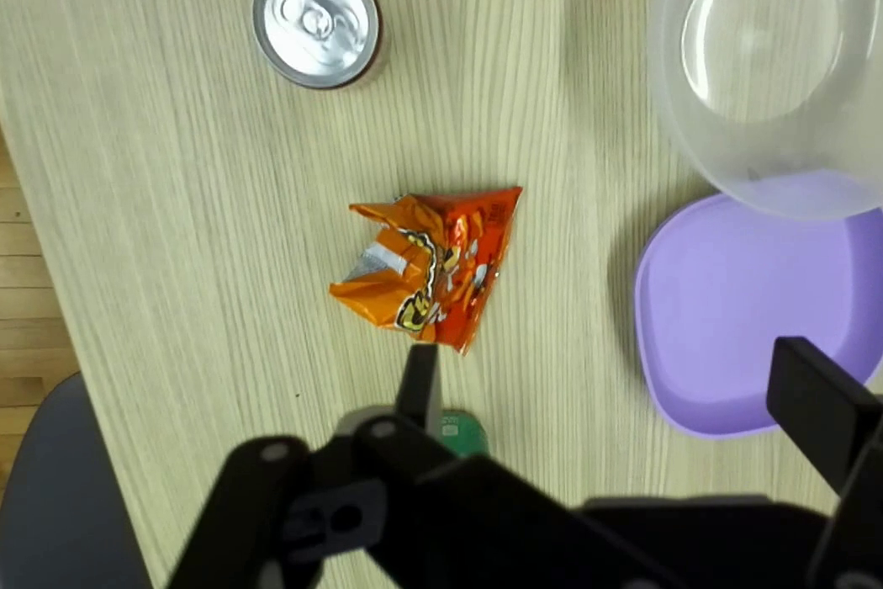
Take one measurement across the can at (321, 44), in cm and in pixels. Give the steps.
True span ≈ 5.3 cm
Opposite edges: (259, 44), (380, 44)
Apparent span = 380 - 259 = 121 px
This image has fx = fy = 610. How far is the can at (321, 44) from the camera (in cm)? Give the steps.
Distance = focal length * true span / apparent span = 610 * 5.3 / 121 = 26.7 cm
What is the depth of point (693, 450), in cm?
48.6
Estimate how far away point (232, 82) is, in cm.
36.6
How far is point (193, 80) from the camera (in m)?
0.36
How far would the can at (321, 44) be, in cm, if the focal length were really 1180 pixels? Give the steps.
Distance = focal length * true span / apparent span = 1180 * 5.3 / 121 = 51.7 cm
